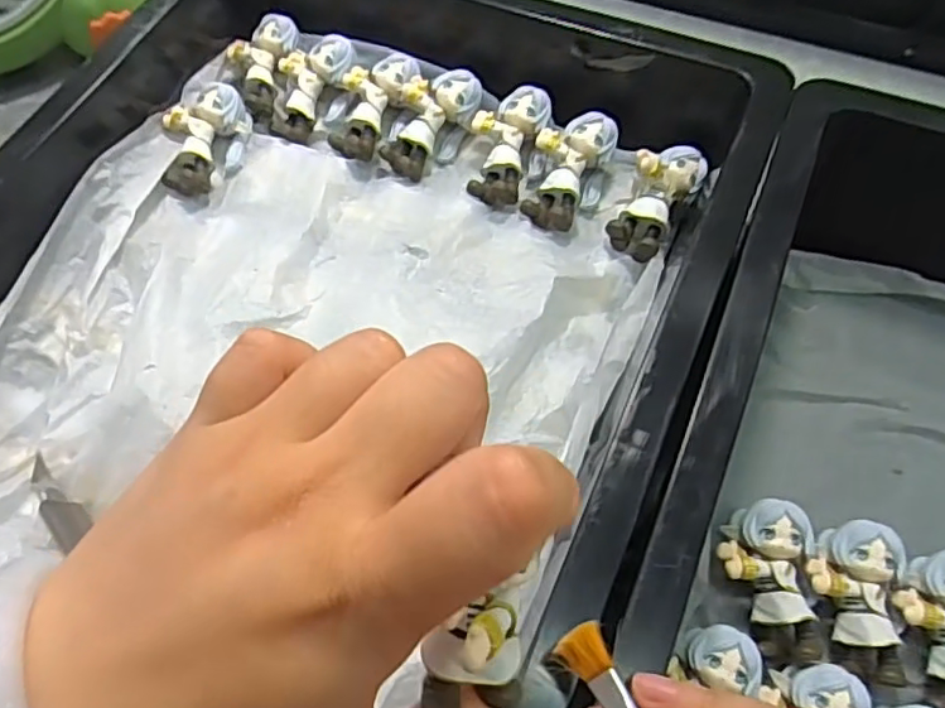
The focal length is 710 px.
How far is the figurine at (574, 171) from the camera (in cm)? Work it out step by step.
Endpoints: (596, 111), (532, 223)
Real size ≈ 6.5 cm
Size in the image = √((596 - 532)² + (223 - 111)²) = 129 px
Depth = focal length · real size / size in the image = 710 · 6.5 / 129 = 35.8 cm
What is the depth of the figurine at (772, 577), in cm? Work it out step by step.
Endpoints: (762, 499), (776, 664)
Real size ≈ 6.8 cm
Size in the image = √((776 - 762)² + (664 - 499)²) = 166 px
Depth = focal length · real size / size in the image = 710 · 6.8 / 166 = 29.1 cm
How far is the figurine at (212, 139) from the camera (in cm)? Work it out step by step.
Endpoints: (207, 84), (207, 195)
Real size ≈ 5.9 cm
Size in the image = 195 - 84 = 111 px
Depth = focal length · real size / size in the image = 710 · 5.9 / 111 = 37.7 cm
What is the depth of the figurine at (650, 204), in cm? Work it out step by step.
Endpoints: (689, 145), (632, 259)
Real size ≈ 6.2 cm
Size in the image = √((689 - 632)² + (259 - 145)²) = 127 px
Depth = focal length · real size / size in the image = 710 · 6.2 / 127 = 34.7 cm
